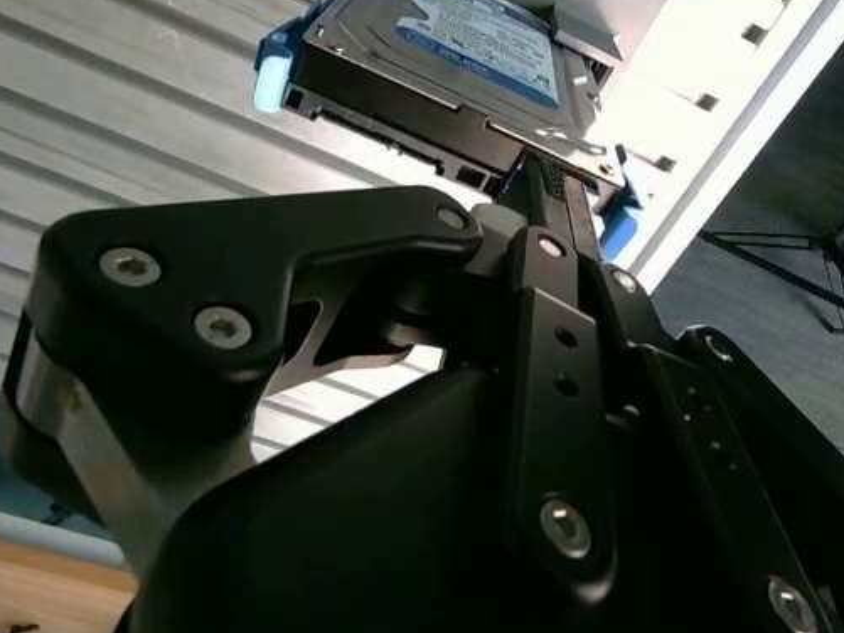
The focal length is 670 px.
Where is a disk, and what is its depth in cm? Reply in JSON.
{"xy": [467, 46], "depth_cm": 22.7}
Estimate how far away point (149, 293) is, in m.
0.072
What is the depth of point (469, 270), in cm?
11.1
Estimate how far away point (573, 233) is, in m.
0.140
